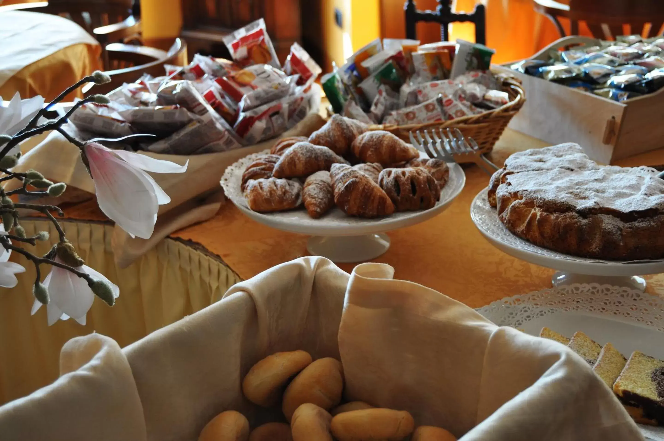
Q: In this image, which is closer: the wicker basket at pixel [474, 123] or the plate of croissants at pixel [342, 186]?
A: the plate of croissants
Q: Figure out whether the croissant at pixel [305, 161] or the bread roll at pixel [273, 376] is nearer the camera.
A: the bread roll
Q: Along whichever side is longest, how long is the plate of croissants at pixel [342, 186]? Use m.
A: 0.33 metres
Q: What's the end-to-end length of the croissant at pixel [305, 161]? Use m.
A: 0.10 metres
